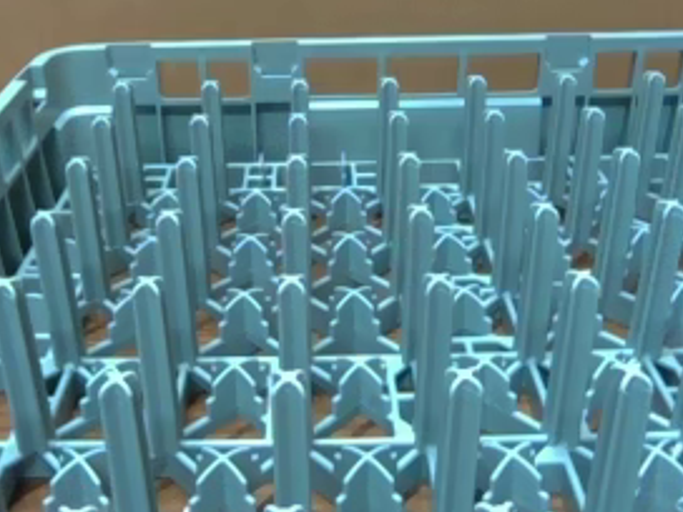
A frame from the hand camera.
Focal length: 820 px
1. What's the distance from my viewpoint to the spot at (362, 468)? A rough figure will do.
30cm
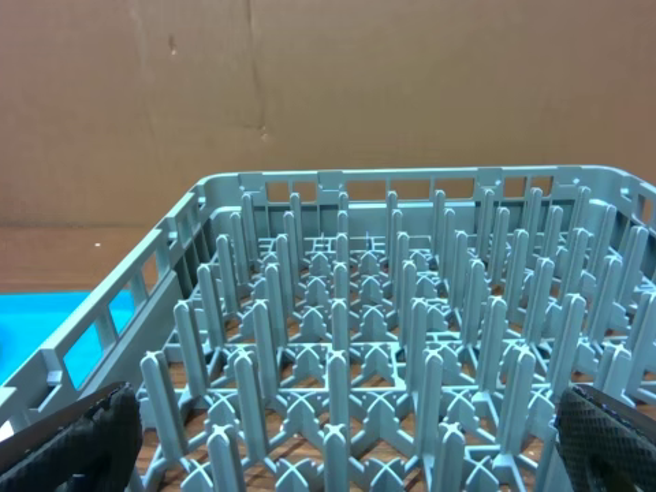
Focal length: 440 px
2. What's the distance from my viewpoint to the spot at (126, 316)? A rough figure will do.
45cm
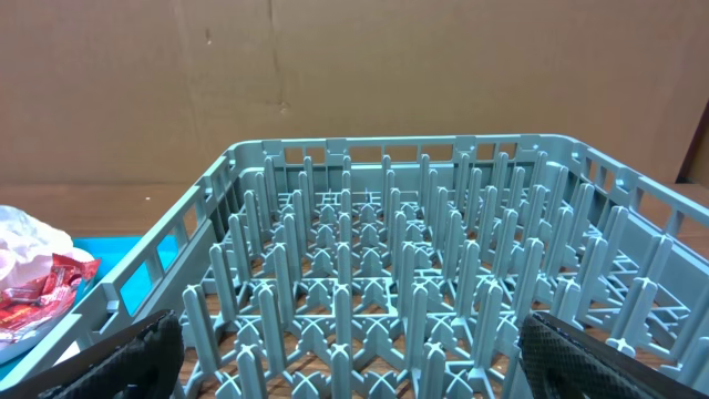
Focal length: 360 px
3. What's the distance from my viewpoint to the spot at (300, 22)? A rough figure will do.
54cm
